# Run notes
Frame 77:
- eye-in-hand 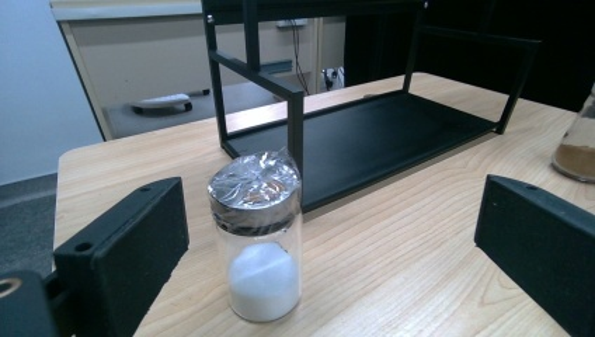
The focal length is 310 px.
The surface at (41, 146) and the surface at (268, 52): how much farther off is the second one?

1.1 ft.

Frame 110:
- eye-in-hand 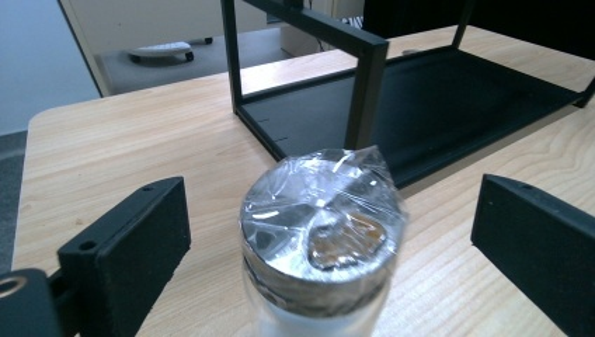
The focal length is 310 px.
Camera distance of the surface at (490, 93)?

1.4 ft.

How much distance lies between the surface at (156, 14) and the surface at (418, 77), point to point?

4.4 ft.

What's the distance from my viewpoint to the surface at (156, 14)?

4.5 ft.

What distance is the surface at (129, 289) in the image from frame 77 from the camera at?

0.2 ft.

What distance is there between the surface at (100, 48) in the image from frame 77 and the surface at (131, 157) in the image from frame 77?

4.1 ft.

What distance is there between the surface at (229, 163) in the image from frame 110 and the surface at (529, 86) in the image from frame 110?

1.5 ft.

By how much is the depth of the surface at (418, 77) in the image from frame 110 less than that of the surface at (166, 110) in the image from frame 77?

6.2 ft.

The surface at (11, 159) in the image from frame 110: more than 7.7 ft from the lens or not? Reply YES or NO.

NO.

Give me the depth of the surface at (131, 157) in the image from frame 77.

1.5 ft.

